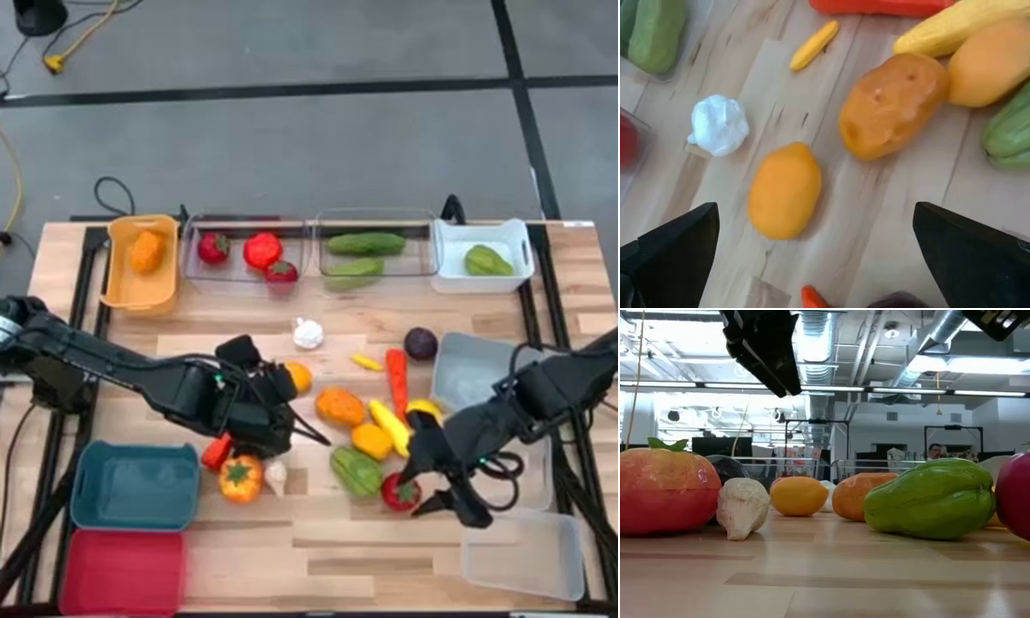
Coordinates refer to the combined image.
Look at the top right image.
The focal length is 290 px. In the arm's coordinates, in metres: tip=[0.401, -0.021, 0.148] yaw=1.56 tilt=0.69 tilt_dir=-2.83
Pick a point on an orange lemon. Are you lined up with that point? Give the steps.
Orange lemon: pixel (784, 190)
Spot straight below the gripper: (848, 241)
Gap right in the picture ≈ -0.042 m
Gap up in the picture ≈ 0.036 m
Picture right, in the arm's axes = (cos(yaw), sin(yaw)) = (cos(1.56), sin(1.56)) = (0.011, 1.000)
Picture up, in the arm's axes = (-sin(yaw), cos(yaw)) = (-1.000, 0.011)
Move = gap right × picture right + gap up × picture up = -0.042 × (0.011, 1.000) + 0.036 × (-1.000, 0.011) = (-0.036, -0.042) m
Target = tip + move = (0.401, -0.021) + (-0.036, -0.042) = (0.365, -0.063) m
Length of the move = √((-0.036)² + (-0.042)²) = 0.055 m
Lined up (within 0.02 m)? 0.055 ≥ 0.02, so no
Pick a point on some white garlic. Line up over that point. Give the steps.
White garlic: pixel (719, 126)
Spot straight below the gripper: (848, 241)
Gap right in the picture ≈ -0.106 m
Gap up in the picture ≈ 0.100 m
Picture right, in the arm's axes = (cos(yaw), sin(yaw)) = (cos(1.56), sin(1.56)) = (0.011, 1.000)
Picture up, in the arm's axes = (-sin(yaw), cos(yaw)) = (-1.000, 0.011)
Move = gap right × picture right + gap up × picture up = -0.106 × (0.011, 1.000) + 0.100 × (-1.000, 0.011) = (-0.101, -0.105) m
Target = tip + move = (0.401, -0.021) + (-0.101, -0.105) = (0.300, -0.126) m
Length of the move = √((-0.101)² + (-0.105)²) = 0.146 m
Lined up before the move (within 0.02 m)? 0.146 ≥ 0.02, so no
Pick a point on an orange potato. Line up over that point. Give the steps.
Orange potato: pixel (891, 103)
Spot straight below the gripper: (848, 241)
Gap right in the picture ≈ 0.041 m
Gap up in the picture ≈ 0.092 m
Picture right, in the arm's axes = (cos(yaw), sin(yaw)) = (cos(1.56), sin(1.56)) = (0.011, 1.000)
Picture up, in the arm's axes = (-sin(yaw), cos(yaw)) = (-1.000, 0.011)
Move = gap right × picture right + gap up × picture up = 0.041 × (0.011, 1.000) + 0.092 × (-1.000, 0.011) = (-0.092, 0.042) m
Target = tip + move = (0.401, -0.021) + (-0.092, 0.042) = (0.309, 0.021) m
Length of the move = √((-0.092)² + 0.042²) = 0.101 m
Lined up before the move (within 0.02 m)? 0.101 ≥ 0.02, so no
